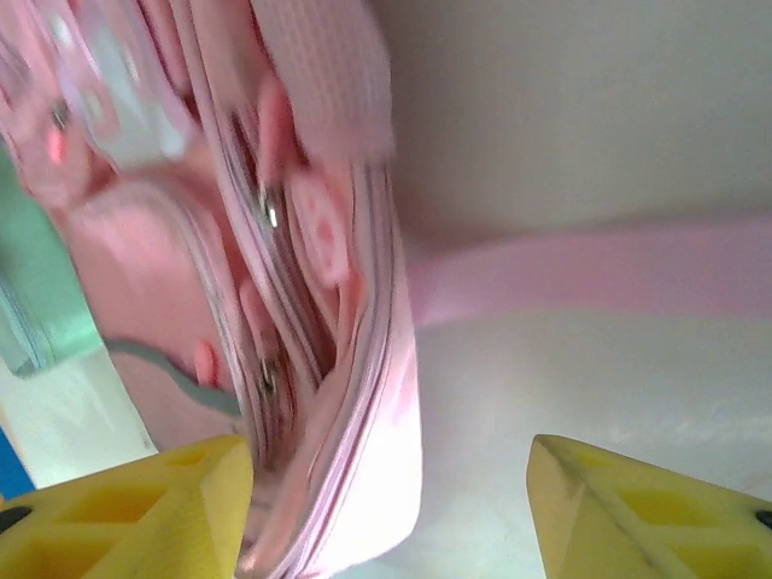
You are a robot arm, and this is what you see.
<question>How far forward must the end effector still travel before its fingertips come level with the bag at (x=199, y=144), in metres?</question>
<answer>Estimated 0.11 metres.</answer>
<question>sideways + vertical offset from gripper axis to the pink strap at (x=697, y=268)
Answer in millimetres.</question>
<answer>Move 83 millimetres right and 20 millimetres up.</answer>
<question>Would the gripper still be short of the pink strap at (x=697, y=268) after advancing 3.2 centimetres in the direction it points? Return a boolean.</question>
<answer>True</answer>
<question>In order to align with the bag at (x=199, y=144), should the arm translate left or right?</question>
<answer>From what I can see, left.</answer>
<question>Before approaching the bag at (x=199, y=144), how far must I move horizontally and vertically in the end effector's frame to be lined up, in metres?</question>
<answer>It's 0.07 metres left and 0.04 metres up in the gripper's frame.</answer>
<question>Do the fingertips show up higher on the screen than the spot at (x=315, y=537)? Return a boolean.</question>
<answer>True.</answer>
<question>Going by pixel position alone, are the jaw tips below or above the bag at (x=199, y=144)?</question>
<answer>In the 2D image, the jaw tips are below the bag at (x=199, y=144).</answer>
